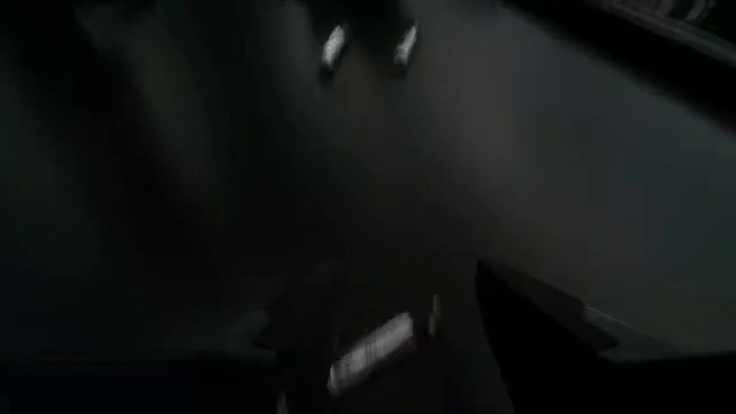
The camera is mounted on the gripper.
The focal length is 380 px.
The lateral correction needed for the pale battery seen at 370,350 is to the left.
